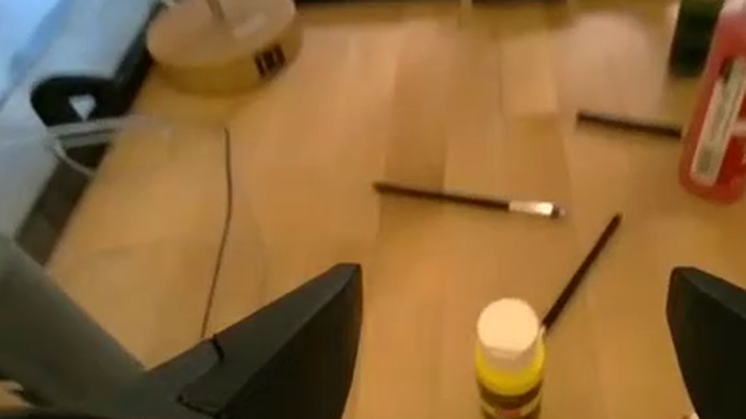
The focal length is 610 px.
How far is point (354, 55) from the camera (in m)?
0.58
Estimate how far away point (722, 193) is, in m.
0.42
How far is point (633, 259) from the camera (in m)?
0.41
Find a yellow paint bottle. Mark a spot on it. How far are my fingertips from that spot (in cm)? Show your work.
Where the fingertips would meet: pixel (513, 292), depth ~ 11.0 cm
Yellow paint bottle: pixel (508, 329), depth ~ 26.9 cm
Forward = object depth - fingertip depth = 26.9 - 11.0 = 15.9 cm
Right of the fingertips ~ 1.3 cm
Down from the fingertips ~ 4.4 cm
Total distance = sqrt(forward**2 + right**2 + down**2) = sqrt(15.9**2 + 1.3**2 + 4.4**2) = 16.5 cm
